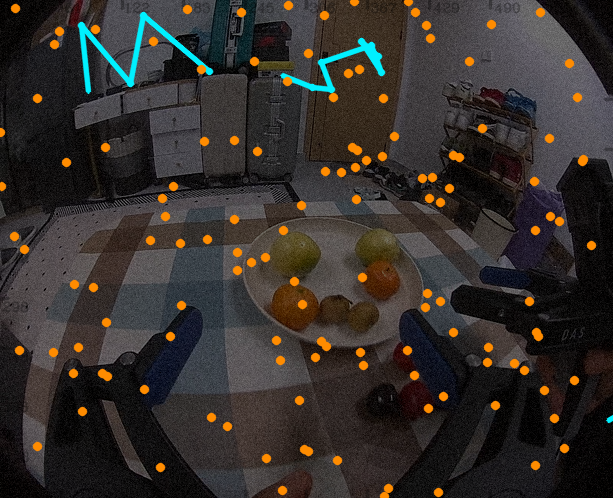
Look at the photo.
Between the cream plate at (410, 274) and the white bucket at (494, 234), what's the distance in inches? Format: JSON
{"answer_in": 41.1}
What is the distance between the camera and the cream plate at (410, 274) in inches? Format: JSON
{"answer_in": 10.1}
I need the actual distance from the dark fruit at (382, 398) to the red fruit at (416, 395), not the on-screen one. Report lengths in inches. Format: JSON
{"answer_in": 1.1}
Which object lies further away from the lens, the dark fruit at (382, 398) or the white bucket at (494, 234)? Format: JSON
{"answer": "white bucket"}
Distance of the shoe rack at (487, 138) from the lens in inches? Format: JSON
{"answer_in": 37.7}
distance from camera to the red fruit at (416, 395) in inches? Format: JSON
{"answer_in": 5.2}
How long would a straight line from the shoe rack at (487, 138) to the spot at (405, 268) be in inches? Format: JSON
{"answer_in": 53.1}
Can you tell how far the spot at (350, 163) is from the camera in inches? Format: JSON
{"answer_in": 86.5}
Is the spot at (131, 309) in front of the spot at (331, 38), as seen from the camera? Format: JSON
{"answer": true}
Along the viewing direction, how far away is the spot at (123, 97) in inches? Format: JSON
{"answer_in": 37.5}
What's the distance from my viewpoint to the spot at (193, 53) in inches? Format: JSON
{"answer_in": 40.3}
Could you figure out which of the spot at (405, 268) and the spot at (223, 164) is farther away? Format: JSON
{"answer": "spot at (223, 164)"}
